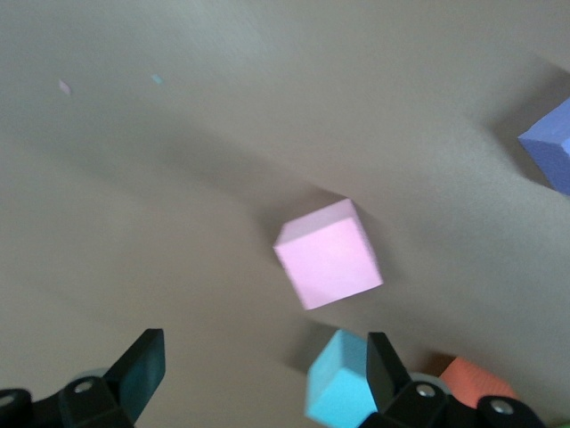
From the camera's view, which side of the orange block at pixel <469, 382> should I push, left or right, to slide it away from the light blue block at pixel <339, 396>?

left

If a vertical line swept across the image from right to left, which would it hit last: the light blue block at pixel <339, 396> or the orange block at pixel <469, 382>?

the light blue block

